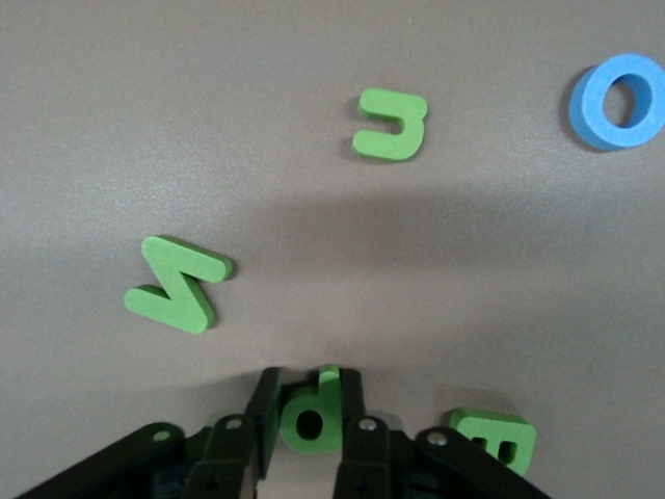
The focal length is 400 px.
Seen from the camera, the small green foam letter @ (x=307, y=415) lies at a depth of 15.3 centimetres.
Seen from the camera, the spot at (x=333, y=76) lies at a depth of 14.7 centimetres.
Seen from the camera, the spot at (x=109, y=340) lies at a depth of 15.3 centimetres.
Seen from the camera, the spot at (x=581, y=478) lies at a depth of 16.4 centimetres.
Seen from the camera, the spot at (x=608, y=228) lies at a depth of 15.4 centimetres.
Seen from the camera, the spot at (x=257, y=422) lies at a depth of 12.9 centimetres.
